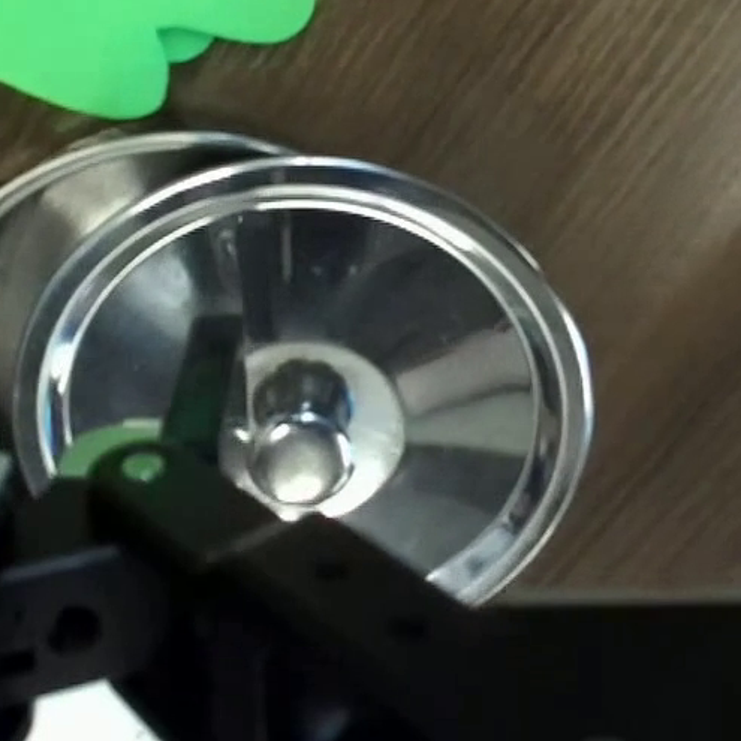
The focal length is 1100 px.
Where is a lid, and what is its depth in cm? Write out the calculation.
Position in the image: (436, 318)
Opposite edges: (64, 272), (589, 434)
Size in the image = √((589 - 64)² + (434 - 272)²) = 549 px
Actual size ≈ 9.2 cm
Depth = focal length × actual size / size in the image = 1100 × 9.2 / 549 = 18.4 cm
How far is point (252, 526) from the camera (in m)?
0.101
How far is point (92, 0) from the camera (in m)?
0.171
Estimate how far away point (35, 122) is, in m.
0.198
